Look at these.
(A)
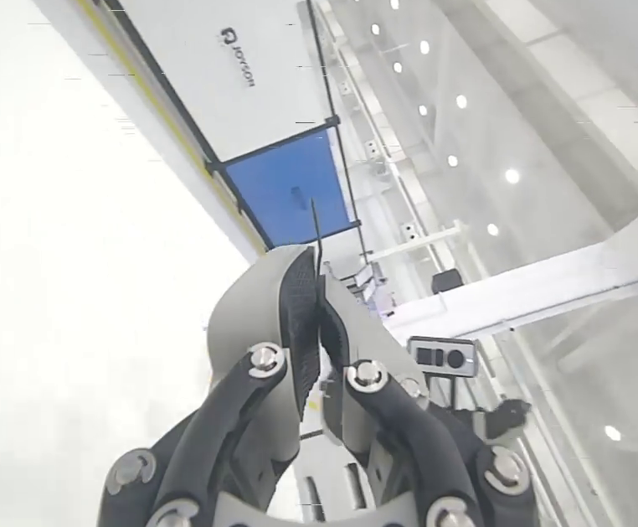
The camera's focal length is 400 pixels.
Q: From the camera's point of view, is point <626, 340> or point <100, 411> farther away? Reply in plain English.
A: The more distant is point <626, 340>.
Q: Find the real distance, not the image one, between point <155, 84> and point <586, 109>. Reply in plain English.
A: Straight line: 3.41m.
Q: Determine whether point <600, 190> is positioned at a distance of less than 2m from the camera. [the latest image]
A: nope
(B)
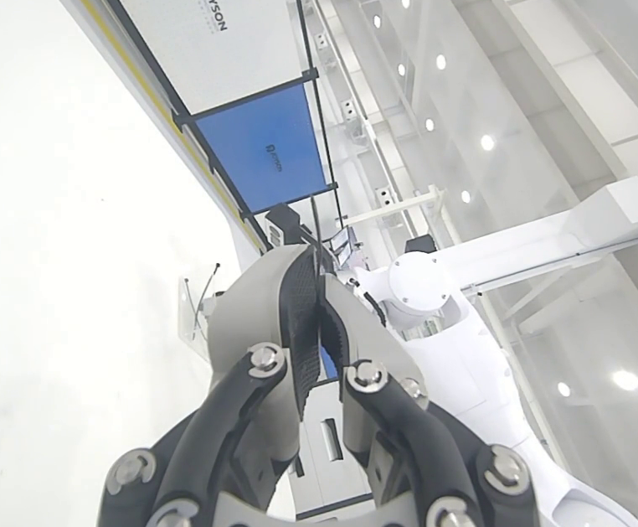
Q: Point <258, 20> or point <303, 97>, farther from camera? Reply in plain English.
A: Farther: point <303, 97>
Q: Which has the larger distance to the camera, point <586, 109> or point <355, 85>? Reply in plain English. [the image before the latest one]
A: Point <355, 85> is more distant.
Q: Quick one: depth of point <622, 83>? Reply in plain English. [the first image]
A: Looks like 3.24m.
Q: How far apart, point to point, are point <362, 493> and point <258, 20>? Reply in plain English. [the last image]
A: Around 2.39m, point to point.
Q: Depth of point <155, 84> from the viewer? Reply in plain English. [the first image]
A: Point <155, 84> sits about 2.34m away.
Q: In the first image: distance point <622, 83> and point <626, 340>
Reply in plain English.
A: Roughly 2.31m.
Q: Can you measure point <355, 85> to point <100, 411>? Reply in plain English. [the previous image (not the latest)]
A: The distance is about 6.79m.
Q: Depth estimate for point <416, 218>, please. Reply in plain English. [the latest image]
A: 5.88m from the camera.
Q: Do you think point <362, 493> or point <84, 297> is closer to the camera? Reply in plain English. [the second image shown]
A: Point <84, 297> is closer to the camera.
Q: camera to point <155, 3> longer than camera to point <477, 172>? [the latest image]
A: nope
